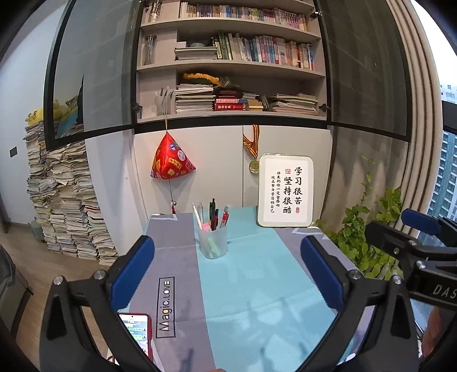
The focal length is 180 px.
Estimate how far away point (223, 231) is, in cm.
41.9
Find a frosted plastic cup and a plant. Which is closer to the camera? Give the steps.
Frosted plastic cup: pixel (213, 242), depth ≈ 41.3 cm
Plant: pixel (370, 260), depth ≈ 55.1 cm
Comparison: 41.3 < 55.1
Answer: frosted plastic cup
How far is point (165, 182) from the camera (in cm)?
80.7
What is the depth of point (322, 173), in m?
0.932
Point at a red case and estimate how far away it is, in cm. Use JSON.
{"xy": [150, 322], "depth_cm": 23.9}
